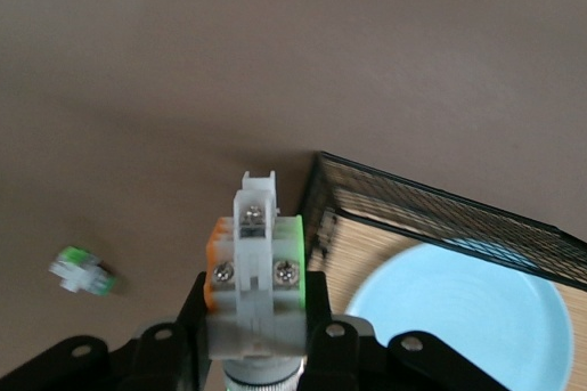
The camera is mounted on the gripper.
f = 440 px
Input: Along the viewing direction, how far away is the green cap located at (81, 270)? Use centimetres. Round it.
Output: The camera is 49 centimetres from the green cap located at (81, 270).
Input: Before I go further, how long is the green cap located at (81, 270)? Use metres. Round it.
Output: Around 0.07 metres long.
